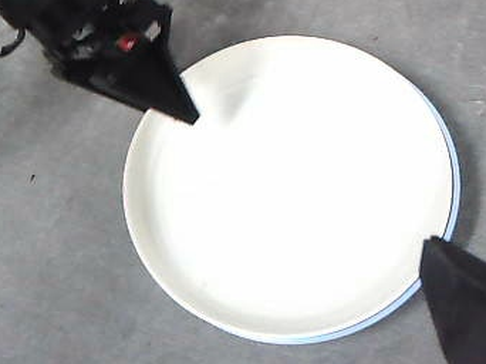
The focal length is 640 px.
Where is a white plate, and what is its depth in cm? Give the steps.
Location: (282, 213)
Opposite edges: (206, 320), (371, 57)
Span in the image = √((371 − 206)² + (320 − 57)²) = 310 px
Physical span ≈ 19.9 cm
Distance from the camera = focal length × physical span ÷ span in the image = 640 × 19.9 ÷ 310 = 41.1 cm
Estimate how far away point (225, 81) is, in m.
0.467
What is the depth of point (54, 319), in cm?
43.6
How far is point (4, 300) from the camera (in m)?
0.457
